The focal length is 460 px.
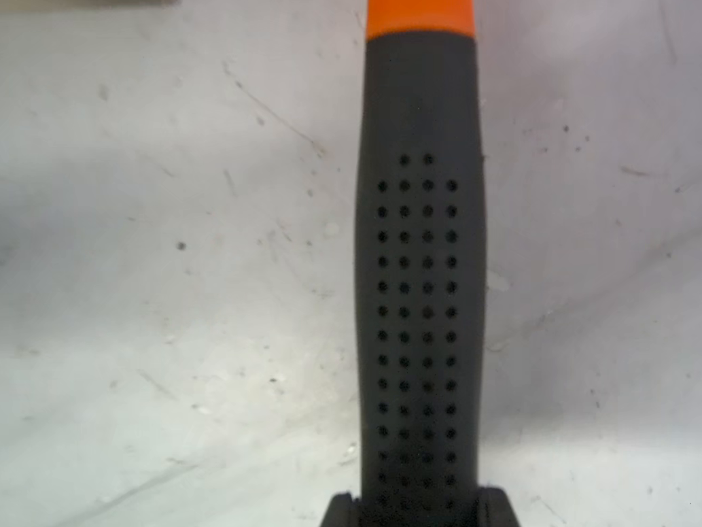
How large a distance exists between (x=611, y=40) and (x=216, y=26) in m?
0.095

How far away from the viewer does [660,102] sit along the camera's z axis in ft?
0.324

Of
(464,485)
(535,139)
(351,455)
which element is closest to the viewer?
(464,485)

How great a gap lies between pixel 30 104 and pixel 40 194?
0.072 ft

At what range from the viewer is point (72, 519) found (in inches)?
6.24

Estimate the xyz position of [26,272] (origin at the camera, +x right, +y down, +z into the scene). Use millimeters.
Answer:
(-90, 2, 143)

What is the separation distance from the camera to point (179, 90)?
0.123 meters

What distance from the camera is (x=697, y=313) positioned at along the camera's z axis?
10.6cm

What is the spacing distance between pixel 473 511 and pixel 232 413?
3.19 inches

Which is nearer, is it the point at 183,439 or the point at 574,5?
the point at 574,5

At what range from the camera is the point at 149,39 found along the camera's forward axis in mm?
122

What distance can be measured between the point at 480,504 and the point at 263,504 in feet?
0.277

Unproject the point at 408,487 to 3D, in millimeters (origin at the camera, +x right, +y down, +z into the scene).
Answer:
(11, 37, 81)

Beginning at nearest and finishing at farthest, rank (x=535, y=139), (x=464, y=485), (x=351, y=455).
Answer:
(x=464, y=485)
(x=535, y=139)
(x=351, y=455)

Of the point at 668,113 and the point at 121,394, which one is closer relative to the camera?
the point at 668,113

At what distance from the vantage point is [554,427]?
4.74 inches

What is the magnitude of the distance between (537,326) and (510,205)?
1.22 inches

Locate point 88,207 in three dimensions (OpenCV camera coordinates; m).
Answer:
(-0.069, -0.014, 0.135)

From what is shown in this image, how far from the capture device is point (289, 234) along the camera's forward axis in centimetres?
12.5

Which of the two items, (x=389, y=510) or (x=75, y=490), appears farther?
(x=75, y=490)

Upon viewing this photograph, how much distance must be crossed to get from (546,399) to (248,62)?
0.371 ft

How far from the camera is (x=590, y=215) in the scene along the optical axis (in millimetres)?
107

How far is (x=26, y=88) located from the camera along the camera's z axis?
132mm
